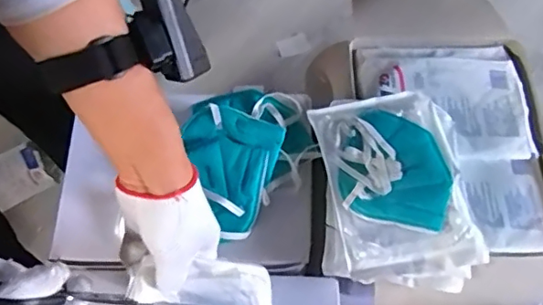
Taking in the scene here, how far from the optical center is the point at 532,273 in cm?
52.3

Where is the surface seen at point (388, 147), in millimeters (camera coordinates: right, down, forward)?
(117, -5, 547)

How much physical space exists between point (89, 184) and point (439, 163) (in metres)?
0.362

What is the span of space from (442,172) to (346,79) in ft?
0.550

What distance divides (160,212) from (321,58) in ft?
1.096

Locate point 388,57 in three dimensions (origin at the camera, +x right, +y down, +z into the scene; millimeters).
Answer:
(136, -111, 638)

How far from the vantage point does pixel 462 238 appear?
0.497 m

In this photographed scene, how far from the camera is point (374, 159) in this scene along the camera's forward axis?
1.781 ft

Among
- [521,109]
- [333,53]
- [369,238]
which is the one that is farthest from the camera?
[333,53]

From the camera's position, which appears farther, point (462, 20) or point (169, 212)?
point (462, 20)

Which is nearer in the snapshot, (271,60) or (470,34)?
(470,34)

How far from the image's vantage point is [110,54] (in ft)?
1.166

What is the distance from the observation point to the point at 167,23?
0.373 m

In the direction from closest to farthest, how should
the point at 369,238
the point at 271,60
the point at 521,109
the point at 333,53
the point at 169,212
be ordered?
the point at 169,212, the point at 369,238, the point at 521,109, the point at 333,53, the point at 271,60

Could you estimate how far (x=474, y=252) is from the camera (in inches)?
19.46

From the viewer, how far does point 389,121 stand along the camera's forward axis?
561 mm

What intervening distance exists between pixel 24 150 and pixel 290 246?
0.847 m

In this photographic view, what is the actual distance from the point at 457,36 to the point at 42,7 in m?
0.485

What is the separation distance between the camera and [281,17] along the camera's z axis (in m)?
1.406

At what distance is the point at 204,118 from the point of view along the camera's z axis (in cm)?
57.5

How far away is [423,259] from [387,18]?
39.3cm

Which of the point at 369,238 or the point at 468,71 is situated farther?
the point at 468,71

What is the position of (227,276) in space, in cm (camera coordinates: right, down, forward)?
(-3.8, 10.6, 47.1)
